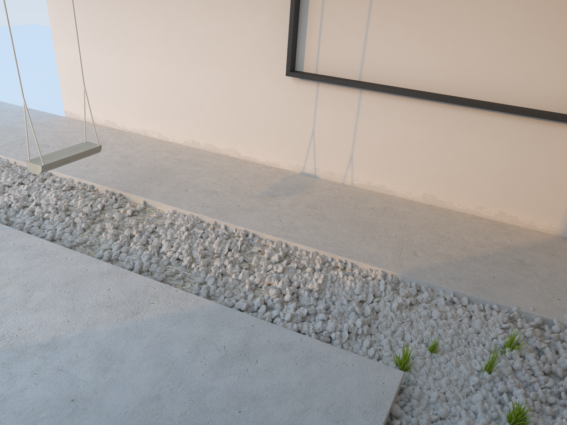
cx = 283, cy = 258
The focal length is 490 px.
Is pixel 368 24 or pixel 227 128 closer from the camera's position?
pixel 368 24

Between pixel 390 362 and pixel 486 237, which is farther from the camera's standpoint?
pixel 486 237

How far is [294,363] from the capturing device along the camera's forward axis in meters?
1.99

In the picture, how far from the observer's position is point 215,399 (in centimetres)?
180

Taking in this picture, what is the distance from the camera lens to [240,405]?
5.84 feet

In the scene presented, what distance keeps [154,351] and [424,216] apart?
7.24 ft

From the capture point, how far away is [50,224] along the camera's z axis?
3.00 meters

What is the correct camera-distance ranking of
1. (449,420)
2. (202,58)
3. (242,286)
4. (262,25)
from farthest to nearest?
(202,58) → (262,25) → (242,286) → (449,420)

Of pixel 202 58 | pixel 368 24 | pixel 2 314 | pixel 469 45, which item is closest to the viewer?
pixel 2 314

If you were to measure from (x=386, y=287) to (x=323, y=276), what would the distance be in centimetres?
35

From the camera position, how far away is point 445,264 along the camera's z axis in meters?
2.88

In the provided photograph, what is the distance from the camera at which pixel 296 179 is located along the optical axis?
3879 mm

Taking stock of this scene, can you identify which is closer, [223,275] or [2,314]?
[2,314]

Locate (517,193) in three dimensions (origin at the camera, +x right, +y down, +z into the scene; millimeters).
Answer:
(1589, -439, 3312)

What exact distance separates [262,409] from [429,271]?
1447 millimetres

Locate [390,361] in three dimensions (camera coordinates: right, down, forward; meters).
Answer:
(0.47, 0.45, 2.16)

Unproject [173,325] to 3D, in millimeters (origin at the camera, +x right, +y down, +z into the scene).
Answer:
(-482, 294, 2142)

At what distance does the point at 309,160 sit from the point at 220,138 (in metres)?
0.84

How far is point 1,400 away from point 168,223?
1.64 meters

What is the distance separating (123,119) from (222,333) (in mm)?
3186

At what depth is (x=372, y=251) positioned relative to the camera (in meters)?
2.95

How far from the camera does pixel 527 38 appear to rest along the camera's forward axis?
9.48 feet

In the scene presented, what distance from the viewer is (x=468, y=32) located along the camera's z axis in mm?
3011
